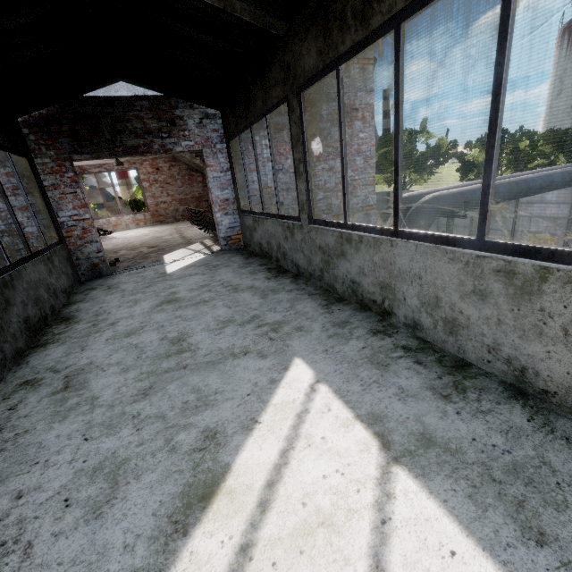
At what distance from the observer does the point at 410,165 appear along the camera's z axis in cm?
2809

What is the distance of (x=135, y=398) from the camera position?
2162 millimetres

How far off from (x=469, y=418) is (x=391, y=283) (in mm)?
1249

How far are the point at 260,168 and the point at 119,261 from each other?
4164 millimetres

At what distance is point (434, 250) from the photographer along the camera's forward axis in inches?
82.8

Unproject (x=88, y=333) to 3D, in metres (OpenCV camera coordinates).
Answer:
(-2.31, 0.56, 3.36)

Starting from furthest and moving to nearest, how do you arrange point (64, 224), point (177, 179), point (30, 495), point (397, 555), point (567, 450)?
point (177, 179), point (64, 224), point (30, 495), point (567, 450), point (397, 555)

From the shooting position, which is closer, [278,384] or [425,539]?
[425,539]

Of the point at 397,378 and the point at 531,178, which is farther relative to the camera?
the point at 531,178

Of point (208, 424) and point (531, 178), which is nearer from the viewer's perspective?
point (208, 424)

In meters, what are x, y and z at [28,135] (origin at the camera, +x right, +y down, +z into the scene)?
(-4.40, -2.57, 4.88)

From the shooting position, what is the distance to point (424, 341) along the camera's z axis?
238cm

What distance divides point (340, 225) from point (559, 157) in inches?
1116

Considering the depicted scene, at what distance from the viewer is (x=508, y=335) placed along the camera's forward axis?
1.78m

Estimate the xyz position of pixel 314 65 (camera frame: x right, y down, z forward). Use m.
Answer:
(0.28, -2.17, 2.82)

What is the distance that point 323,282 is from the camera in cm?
377

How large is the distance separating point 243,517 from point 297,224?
3374mm

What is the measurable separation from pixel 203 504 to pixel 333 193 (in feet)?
24.2

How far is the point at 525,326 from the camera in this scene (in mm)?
1673

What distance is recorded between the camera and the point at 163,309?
3783 mm

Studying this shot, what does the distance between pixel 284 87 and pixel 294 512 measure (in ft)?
13.2

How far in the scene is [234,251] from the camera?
6.62 m

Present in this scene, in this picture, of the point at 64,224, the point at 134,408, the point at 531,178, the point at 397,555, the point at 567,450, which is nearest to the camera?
the point at 397,555
